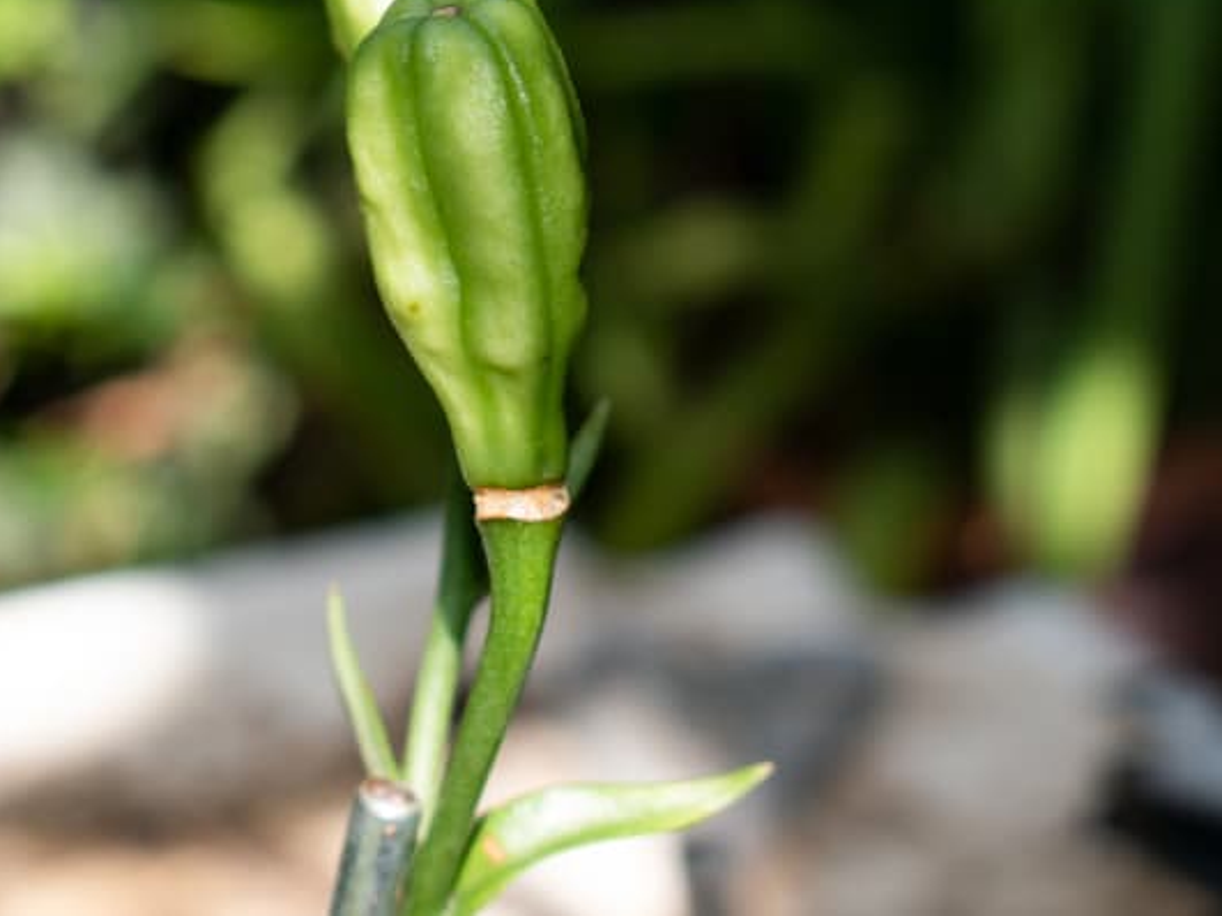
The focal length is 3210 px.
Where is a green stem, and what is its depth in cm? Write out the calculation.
Position in the image: (443, 650)
Opposite edges: (424, 820), (459, 486)
Apparent span = sqrt((459 - 424)^2 + (820 - 486)^2) = 336 px
Physical span ≈ 2.8 cm
Depth = focal length * physical span / apparent span = 3210 * 2.8 / 336 = 26.8 cm
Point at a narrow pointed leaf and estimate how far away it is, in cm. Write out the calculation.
Position in the image: (357, 693)
Opposite edges: (327, 588), (383, 776)
Apparent span = sqrt((383 - 327)^2 + (776 - 588)^2) = 196 px
Physical span ≈ 1.6 cm
Depth = focal length * physical span / apparent span = 3210 * 1.6 / 196 = 26.2 cm
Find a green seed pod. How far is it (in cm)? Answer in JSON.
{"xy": [477, 215], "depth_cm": 24.4}
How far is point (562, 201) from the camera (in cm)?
24.5
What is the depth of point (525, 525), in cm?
25.0
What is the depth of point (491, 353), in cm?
24.8
